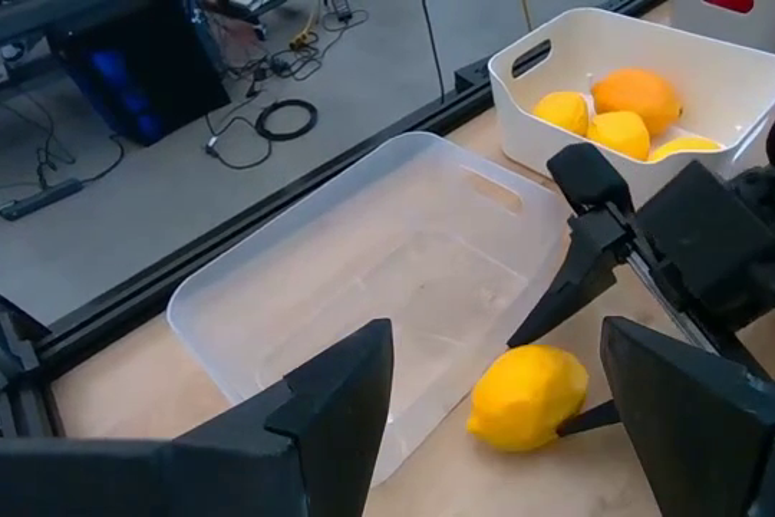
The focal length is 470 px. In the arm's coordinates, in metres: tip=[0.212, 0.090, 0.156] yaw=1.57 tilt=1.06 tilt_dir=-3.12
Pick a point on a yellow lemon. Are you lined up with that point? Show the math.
Yellow lemon: pixel (531, 387)
Going straight down, the gripper lands at: (489, 515)
Offset right in the picture ≈ 0.023 m
Offset up in the picture ≈ 0.050 m
Picture right, in the arm's axes = (cos(yaw), sin(yaw)) = (cos(1.57), sin(1.57)) = (0.001, 1.000)
Picture up, in the arm's axes = (-sin(yaw), cos(yaw)) = (-1.000, 0.001)
Move = offset right × picture right + offset up × picture up = 0.023 × (0.001, 1.000) + 0.050 × (-1.000, 0.001) = (-0.050, 0.023) m
Target = tip + move = (0.212, 0.090) + (-0.050, 0.023) = (0.162, 0.113) m
Distance to move = √((-0.050)² + 0.023²) = 0.055 m
Lined up (within 0.02 m)? 0.055 ≥ 0.02, so no
